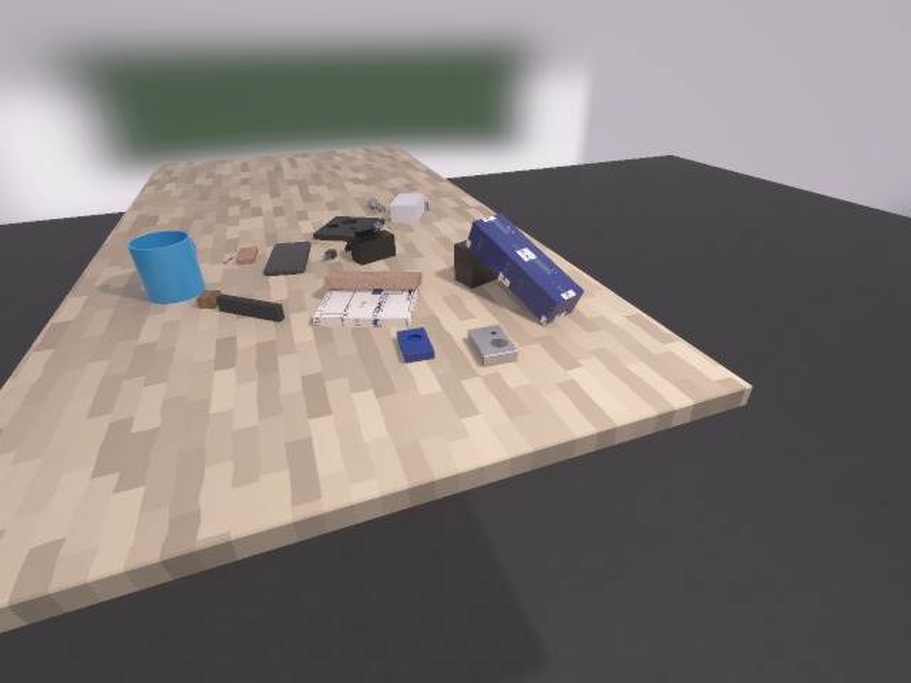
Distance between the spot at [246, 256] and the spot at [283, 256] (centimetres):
6.7 cm
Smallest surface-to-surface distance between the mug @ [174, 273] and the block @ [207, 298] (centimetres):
2.7 cm
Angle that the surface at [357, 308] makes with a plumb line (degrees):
90°
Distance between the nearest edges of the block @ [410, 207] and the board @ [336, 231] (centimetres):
1.6 cm
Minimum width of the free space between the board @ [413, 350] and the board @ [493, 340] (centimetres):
5.3 cm
